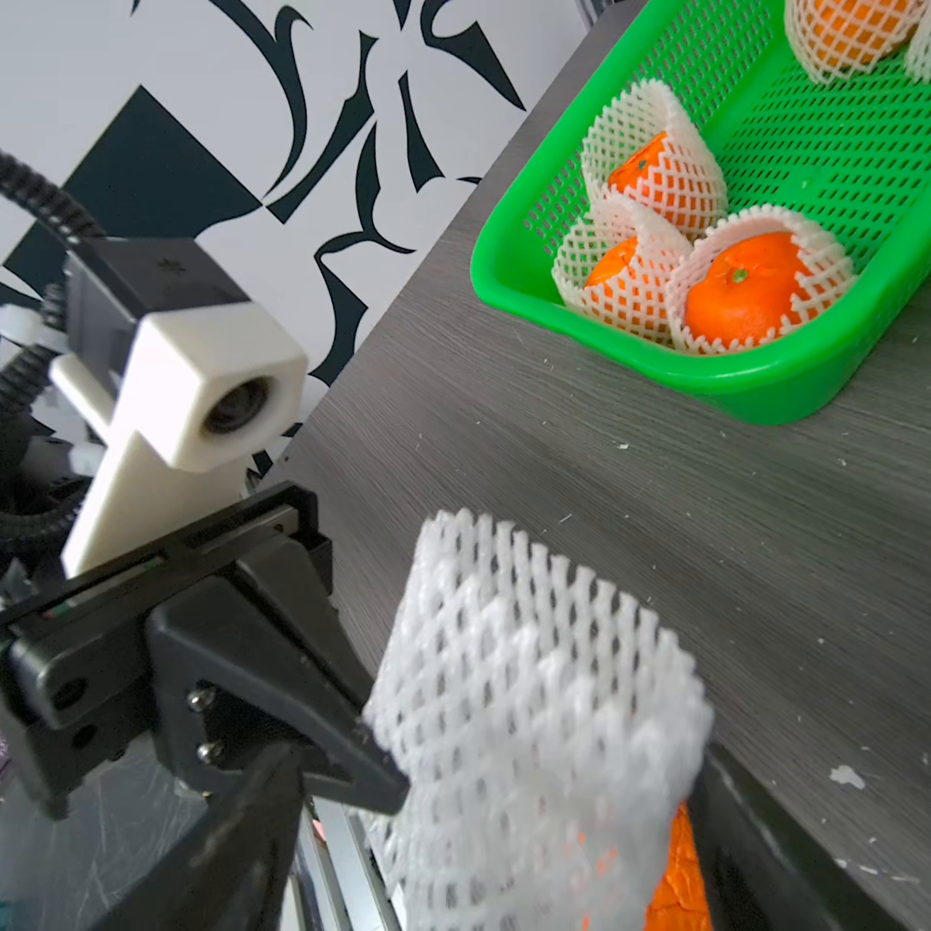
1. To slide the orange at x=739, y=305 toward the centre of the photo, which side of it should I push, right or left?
right
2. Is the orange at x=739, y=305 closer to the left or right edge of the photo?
right
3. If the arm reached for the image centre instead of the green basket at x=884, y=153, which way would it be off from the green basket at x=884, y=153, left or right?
left
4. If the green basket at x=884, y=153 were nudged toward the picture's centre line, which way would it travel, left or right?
left
